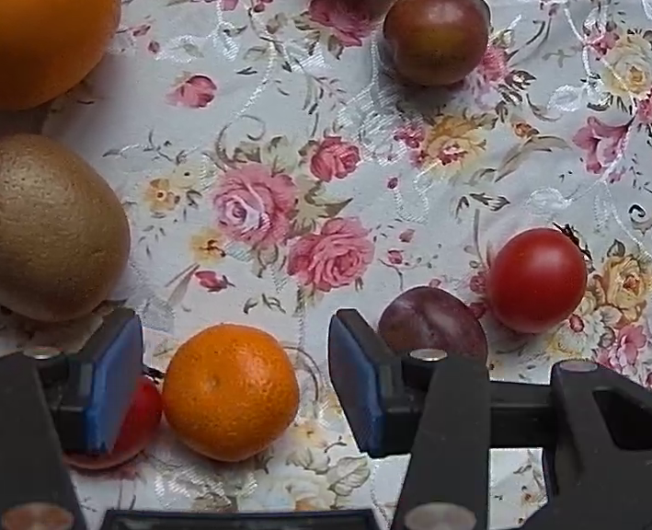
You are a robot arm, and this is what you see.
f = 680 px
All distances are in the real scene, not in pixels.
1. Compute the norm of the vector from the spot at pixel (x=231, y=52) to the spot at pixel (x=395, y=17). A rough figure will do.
6 centimetres
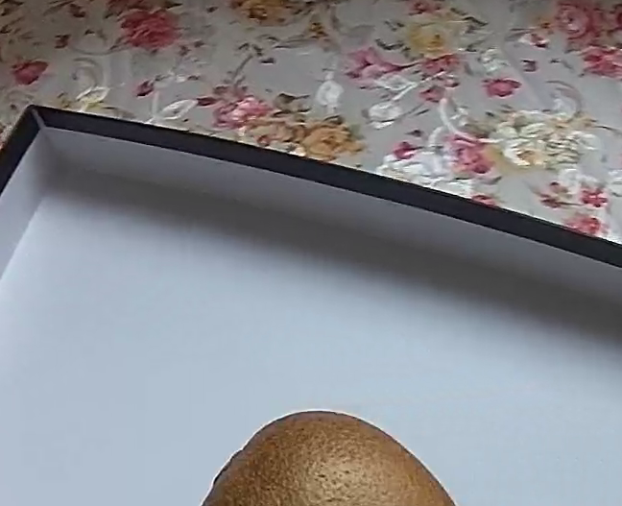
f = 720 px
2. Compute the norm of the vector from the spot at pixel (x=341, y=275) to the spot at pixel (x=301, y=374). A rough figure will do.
4 centimetres
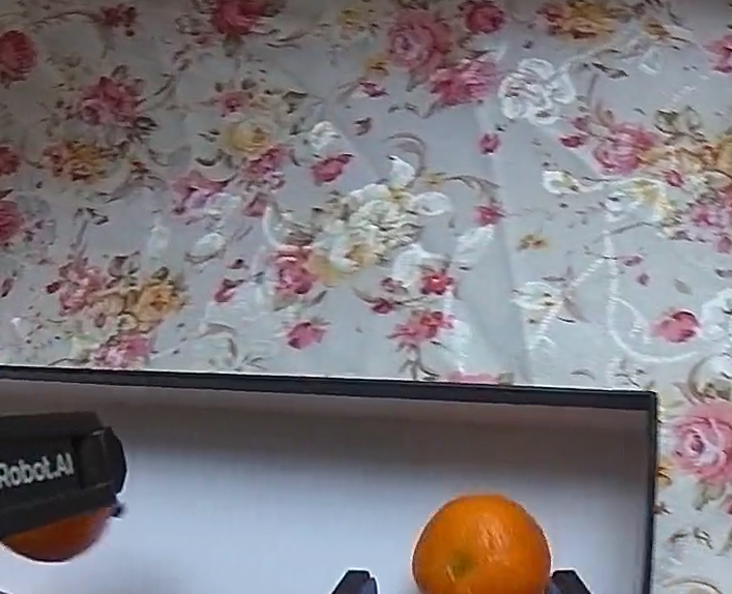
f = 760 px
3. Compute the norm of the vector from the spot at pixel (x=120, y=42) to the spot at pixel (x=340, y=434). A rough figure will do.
20 centimetres
